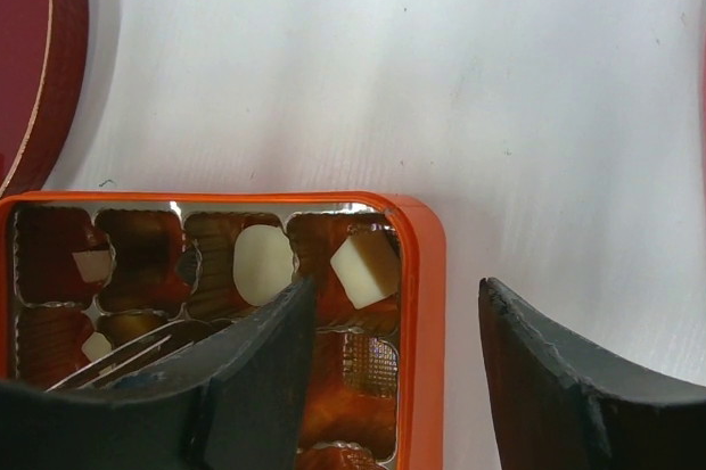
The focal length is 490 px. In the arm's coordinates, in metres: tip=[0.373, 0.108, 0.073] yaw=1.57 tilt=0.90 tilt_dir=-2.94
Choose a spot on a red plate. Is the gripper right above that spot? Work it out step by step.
Red plate: pixel (2, 5)
Going straight down, the gripper lands at: (400, 284)
Gap right in the picture ≈ -0.233 m
Gap up in the picture ≈ 0.137 m
Picture right, in the arm's axes = (cos(yaw), sin(yaw)) = (cos(1.57), sin(1.57)) = (0.001, 1.000)
Picture up, in the arm's axes = (-sin(yaw), cos(yaw)) = (-1.000, 0.001)
Move = gap right × picture right + gap up × picture up = -0.233 × (0.001, 1.000) + 0.137 × (-1.000, 0.001) = (-0.137, -0.233) m
Goal = tip + move = (0.373, 0.108) + (-0.137, -0.233) = (0.236, -0.125) m
Distance to move = √((-0.137)² + (-0.233)²) = 0.270 m
Lined up (within 0.02 m)? 0.270 ≥ 0.02, so no
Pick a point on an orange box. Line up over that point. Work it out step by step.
Orange box: pixel (394, 213)
Going straight down, the gripper lands at: (400, 284)
Gap right in the picture ≈ -0.002 m
Gap up in the picture ≈ 0.022 m
Picture right, in the arm's axes = (cos(yaw), sin(yaw)) = (cos(1.57), sin(1.57)) = (0.001, 1.000)
Picture up, in the arm's axes = (-sin(yaw), cos(yaw)) = (-1.000, 0.001)
Move = gap right × picture right + gap up × picture up = -0.002 × (0.001, 1.000) + 0.022 × (-1.000, 0.001) = (-0.022, -0.002) m
Goal = tip + move = (0.373, 0.108) + (-0.022, -0.002) = (0.351, 0.106) m
Distance to move = √((-0.022)² + (-0.002)²) = 0.022 m
Already lined up (within 0.02 m)? 0.022 ≥ 0.02, so no
